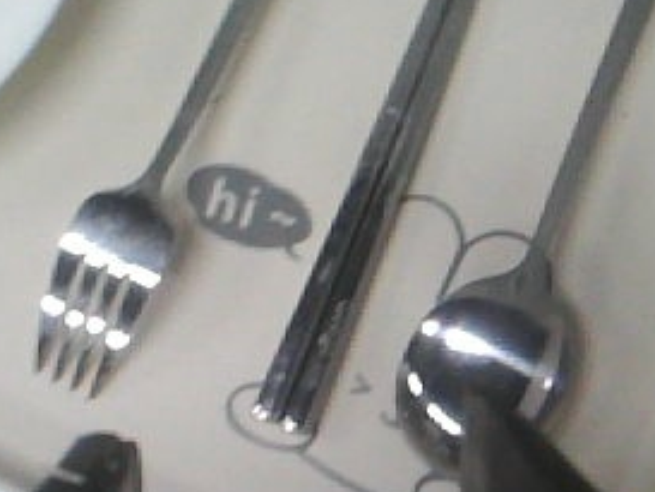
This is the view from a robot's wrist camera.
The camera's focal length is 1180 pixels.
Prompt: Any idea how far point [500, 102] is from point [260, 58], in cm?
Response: ~5.9cm

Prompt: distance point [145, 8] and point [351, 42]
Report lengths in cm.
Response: ~5.2cm

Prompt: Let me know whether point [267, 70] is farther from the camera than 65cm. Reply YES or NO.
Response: NO

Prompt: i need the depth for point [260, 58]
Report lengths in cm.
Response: ~28.9cm

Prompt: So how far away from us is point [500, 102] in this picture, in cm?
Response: ~28.5cm

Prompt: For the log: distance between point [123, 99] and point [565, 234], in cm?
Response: ~11.1cm

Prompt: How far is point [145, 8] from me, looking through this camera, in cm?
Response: ~29.1cm

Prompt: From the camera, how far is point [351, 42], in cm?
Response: ~28.9cm

